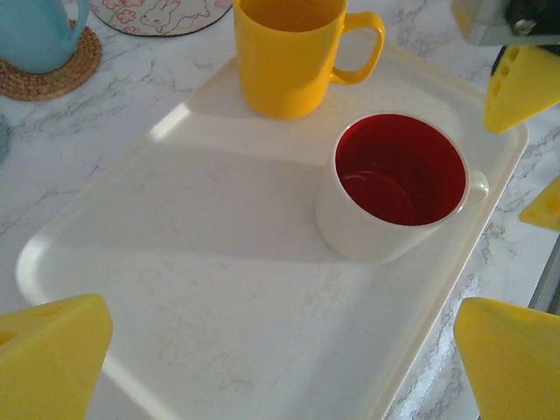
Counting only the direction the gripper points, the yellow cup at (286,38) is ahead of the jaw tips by 18 centimetres.
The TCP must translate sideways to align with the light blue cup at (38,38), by 21 centimetres to the left.
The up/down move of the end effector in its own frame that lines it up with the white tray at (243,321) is 12 centimetres down.
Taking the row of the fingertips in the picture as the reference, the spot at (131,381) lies below it.
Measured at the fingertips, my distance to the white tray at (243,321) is 16 centimetres.
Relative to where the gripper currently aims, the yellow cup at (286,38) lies 0 centimetres to the right and 6 centimetres up.
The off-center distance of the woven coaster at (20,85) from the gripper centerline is 25 centimetres to the left.
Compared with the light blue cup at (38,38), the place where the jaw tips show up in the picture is lower.
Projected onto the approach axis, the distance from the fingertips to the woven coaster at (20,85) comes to 26 centimetres.
